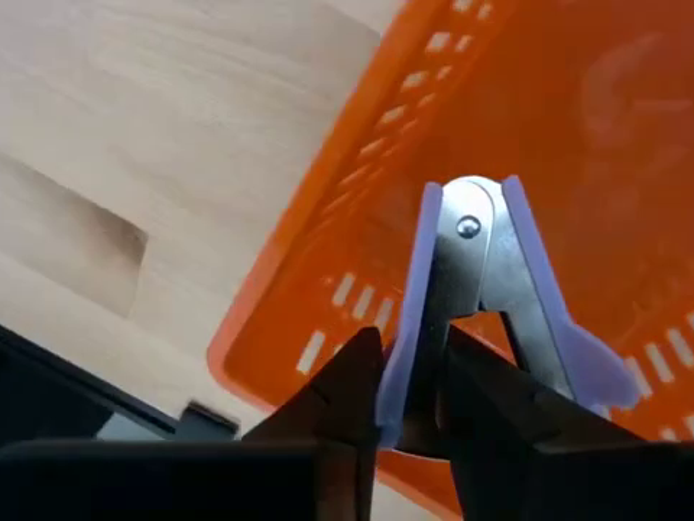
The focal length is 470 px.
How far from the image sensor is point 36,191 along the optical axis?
0.18m

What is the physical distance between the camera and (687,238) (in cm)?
12.3

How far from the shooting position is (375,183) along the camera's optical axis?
5.14 inches

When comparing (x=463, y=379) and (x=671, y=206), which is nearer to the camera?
(x=463, y=379)

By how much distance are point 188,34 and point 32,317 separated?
15.6 cm

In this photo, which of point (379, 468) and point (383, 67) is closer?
point (383, 67)

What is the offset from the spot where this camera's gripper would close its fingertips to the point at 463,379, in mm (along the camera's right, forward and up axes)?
(7, -29, -2)

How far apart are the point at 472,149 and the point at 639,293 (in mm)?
66

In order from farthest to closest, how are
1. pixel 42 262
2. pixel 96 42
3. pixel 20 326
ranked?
1. pixel 20 326
2. pixel 42 262
3. pixel 96 42

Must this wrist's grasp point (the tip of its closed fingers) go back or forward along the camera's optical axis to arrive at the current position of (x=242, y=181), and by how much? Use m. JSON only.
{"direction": "forward", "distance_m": 0.043}

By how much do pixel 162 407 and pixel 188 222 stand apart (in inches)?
4.21

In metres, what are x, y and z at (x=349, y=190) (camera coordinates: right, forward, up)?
(0.001, 0.105, 0.016)

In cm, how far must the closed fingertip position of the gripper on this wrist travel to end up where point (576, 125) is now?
7.0

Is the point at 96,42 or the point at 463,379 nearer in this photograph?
the point at 463,379

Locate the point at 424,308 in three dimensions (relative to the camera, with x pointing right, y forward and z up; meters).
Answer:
(0.015, 0.089, -0.009)

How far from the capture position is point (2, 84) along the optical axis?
0.512ft

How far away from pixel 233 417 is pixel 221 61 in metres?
0.15

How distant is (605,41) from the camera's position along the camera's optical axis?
10.6 cm

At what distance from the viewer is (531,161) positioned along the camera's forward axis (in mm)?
124

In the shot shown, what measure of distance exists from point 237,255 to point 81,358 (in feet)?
0.37

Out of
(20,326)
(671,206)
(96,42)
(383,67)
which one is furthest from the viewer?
(20,326)

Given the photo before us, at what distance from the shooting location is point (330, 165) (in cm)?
7.9

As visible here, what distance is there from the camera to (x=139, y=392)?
0.731 ft

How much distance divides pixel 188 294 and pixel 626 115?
0.16 meters

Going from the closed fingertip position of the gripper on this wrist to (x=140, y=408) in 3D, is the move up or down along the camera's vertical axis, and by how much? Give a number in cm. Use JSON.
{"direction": "down", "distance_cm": 5.3}

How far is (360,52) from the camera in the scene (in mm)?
124

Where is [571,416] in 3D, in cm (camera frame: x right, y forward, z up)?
(3.1, 6.3, -2.1)
